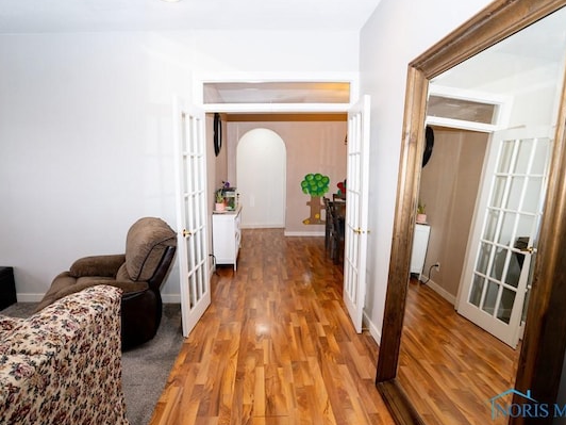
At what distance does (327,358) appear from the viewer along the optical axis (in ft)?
7.87

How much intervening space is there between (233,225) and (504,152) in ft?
11.1

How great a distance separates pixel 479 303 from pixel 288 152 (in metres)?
5.33

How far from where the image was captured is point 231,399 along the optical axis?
1945 millimetres

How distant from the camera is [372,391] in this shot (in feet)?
6.80

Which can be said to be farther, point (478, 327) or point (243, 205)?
point (243, 205)

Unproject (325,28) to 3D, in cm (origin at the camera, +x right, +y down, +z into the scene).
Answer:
(38, -169, 290)

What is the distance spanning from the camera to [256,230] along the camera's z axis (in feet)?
23.1

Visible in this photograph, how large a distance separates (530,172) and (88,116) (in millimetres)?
3437

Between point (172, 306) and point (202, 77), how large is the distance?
233 cm

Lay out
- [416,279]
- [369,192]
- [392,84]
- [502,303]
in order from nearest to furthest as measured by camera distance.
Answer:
[502,303] → [416,279] → [392,84] → [369,192]

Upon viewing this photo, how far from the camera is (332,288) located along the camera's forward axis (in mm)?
3781

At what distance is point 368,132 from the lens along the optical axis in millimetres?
2515

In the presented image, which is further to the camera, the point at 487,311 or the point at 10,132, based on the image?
the point at 10,132

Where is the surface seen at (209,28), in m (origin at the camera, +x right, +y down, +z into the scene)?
(-0.69, -1.70, 2.85)

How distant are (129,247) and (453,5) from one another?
8.80 ft

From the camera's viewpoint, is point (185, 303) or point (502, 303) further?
point (185, 303)

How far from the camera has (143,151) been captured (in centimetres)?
306

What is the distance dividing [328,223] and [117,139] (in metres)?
3.44

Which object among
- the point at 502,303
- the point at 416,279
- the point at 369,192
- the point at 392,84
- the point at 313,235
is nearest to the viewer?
the point at 502,303

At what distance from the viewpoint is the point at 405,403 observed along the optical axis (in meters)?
1.87

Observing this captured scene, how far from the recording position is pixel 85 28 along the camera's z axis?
2.77 m

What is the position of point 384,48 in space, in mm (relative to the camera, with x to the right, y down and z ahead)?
(763, -1244, 2425)
